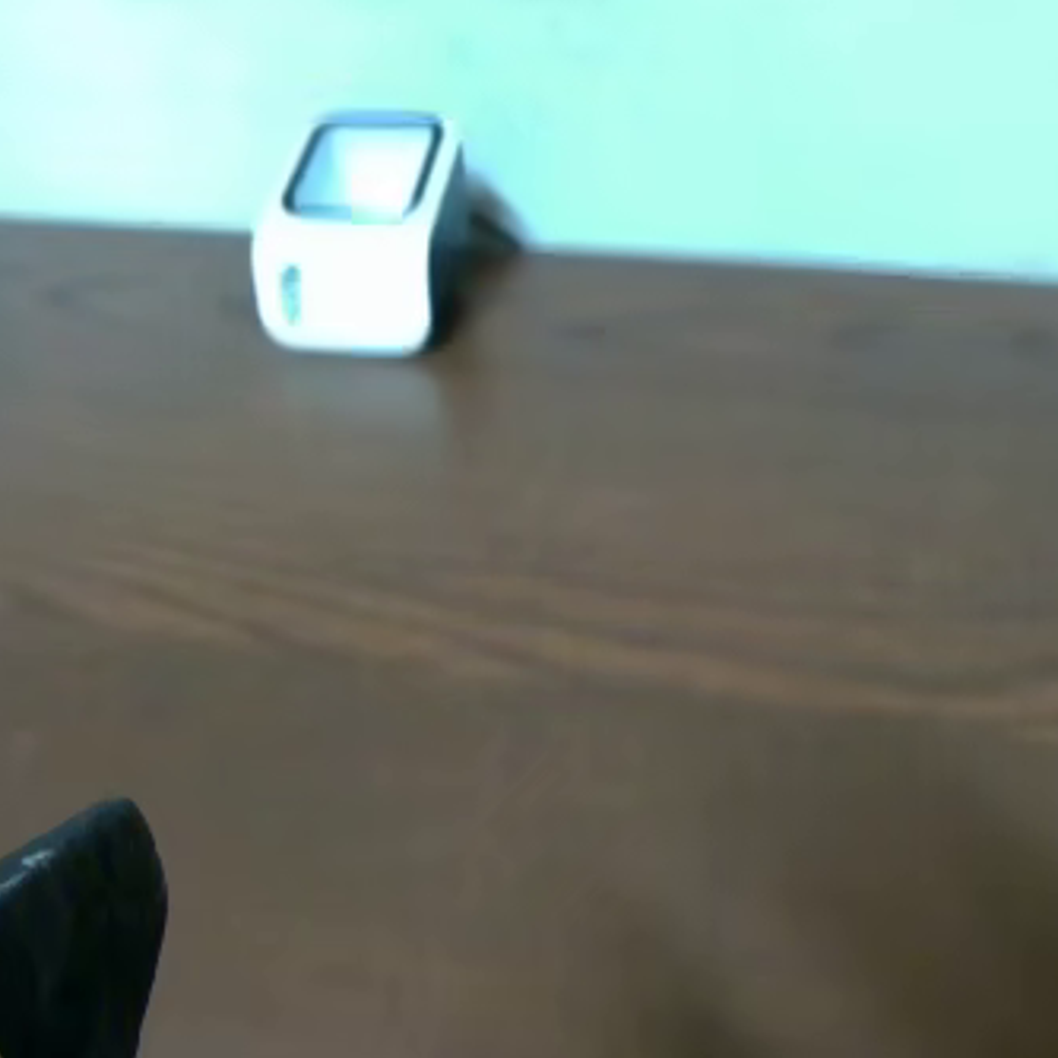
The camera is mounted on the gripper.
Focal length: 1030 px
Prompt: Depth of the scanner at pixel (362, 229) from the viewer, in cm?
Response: The scanner at pixel (362, 229) sits about 48.0 centimeters away.

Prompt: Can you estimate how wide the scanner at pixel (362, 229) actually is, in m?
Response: Probably around 0.089 meters.

